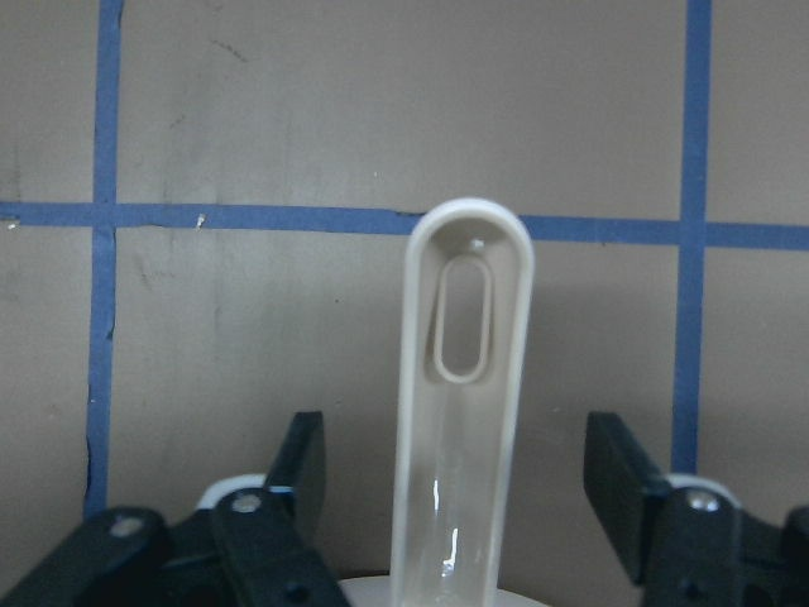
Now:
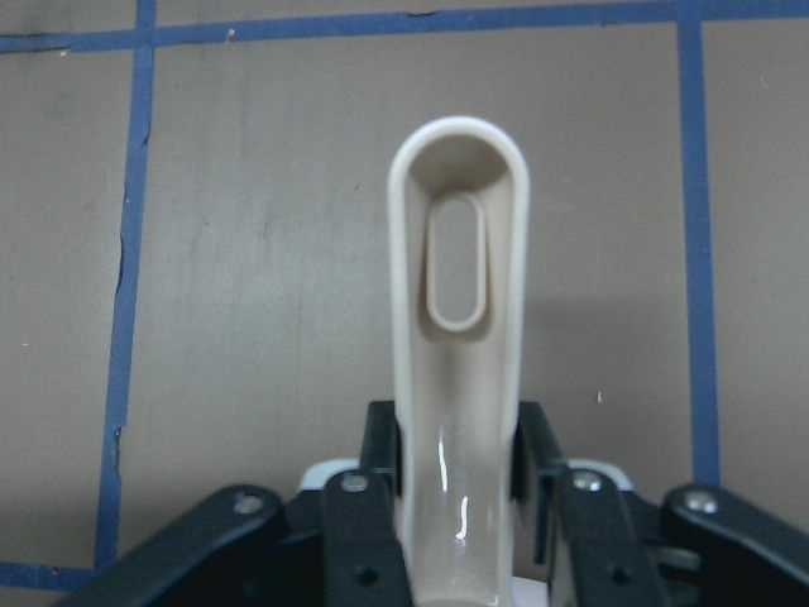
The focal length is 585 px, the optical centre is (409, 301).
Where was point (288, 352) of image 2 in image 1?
hidden
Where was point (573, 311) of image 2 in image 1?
[554, 548]
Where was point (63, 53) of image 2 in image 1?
[12, 225]
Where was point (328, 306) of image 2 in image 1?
hidden
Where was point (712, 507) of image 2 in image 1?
on the gripper
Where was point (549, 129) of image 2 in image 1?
[540, 356]
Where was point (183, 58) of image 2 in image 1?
[149, 243]
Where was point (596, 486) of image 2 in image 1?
on the gripper
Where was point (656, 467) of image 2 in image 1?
out of view
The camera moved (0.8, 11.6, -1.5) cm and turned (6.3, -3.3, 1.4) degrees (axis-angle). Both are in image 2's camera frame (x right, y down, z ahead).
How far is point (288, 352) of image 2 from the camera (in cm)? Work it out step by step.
In image 1: hidden, so can't triangulate
Estimated depth ≈ 24.0 cm
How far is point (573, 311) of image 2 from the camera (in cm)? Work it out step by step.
In image 1: (554, 548)
Lens distortion: small
With the camera's turn undone = (554, 548) rotated by (-6.3, 3.3, -1.4) degrees = (607, 629)
Parallax in y = 629 - 311 = 318 px
Pixels from centre = 629 - 301 = 328 px
Depth = (focal length * move down - pixels from centre * move ahead) / parallax = (585 * 11.6 - 328 * (-1.5)) / 318 = (6786 - (-492)) / 318 = 7278 / 318 = 22.9 cm
